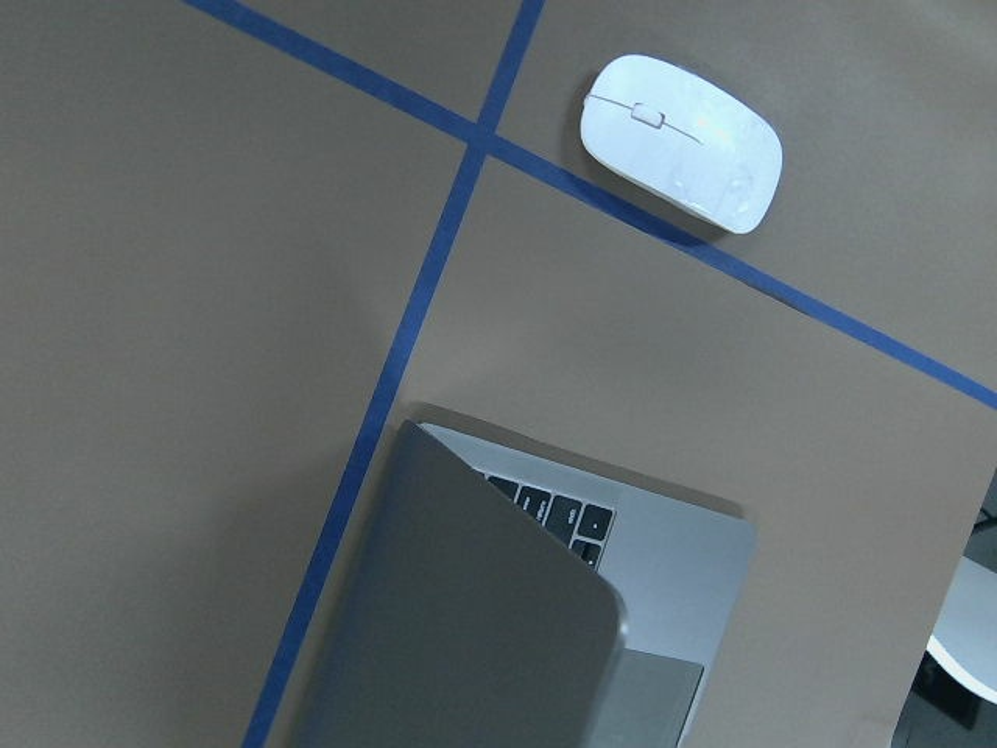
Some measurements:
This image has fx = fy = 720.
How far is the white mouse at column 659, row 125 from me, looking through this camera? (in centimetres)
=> 33.9 centimetres
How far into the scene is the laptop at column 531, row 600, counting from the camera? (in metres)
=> 0.197 metres
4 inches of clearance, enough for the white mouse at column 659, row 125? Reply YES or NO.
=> YES
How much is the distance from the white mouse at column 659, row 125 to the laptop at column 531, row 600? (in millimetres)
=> 238 millimetres
